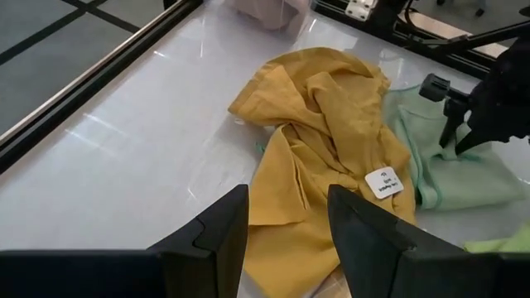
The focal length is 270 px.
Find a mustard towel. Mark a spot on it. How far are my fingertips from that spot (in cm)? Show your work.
Where the fingertips would meet: pixel (291, 198), depth ≈ 11.0 cm
Mustard towel: pixel (319, 141), depth ≈ 34.7 cm
Ahead = object depth - fingertip depth = 34.7 - 11.0 = 23.7 cm
Right of the fingertips ≈ 5.8 cm
Down from the fingertips ≈ -3.1 cm
Straight-line distance = √(ahead² + right² + down²) = √(23.7² + 5.8² + (-3.1)²) = 24.6 cm
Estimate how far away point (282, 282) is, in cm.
25.7
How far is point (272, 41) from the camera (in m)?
0.528
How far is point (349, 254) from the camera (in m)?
0.084
